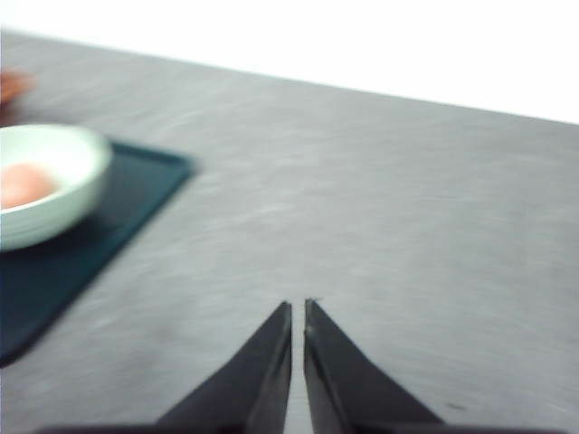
> Please compare the bowl at (71, 201) and point (295, 400) and say which is nearer to the camera.
A: the bowl at (71, 201)
B: point (295, 400)
B
> what is distance of the pinkish egg at (25, 184) to the camera
A: 34 cm
B: 21 cm
A
> Which sits in front relative to the camera, point (81, 391) or point (370, 342)?
A: point (81, 391)
B: point (370, 342)
A
> Depth-wise, point (310, 211) or the tray at (99, 245): which comes first?
A: point (310, 211)
B: the tray at (99, 245)
B
> Would point (197, 16) be more than 41 cm from the camera in this shot?
A: No
B: Yes
B
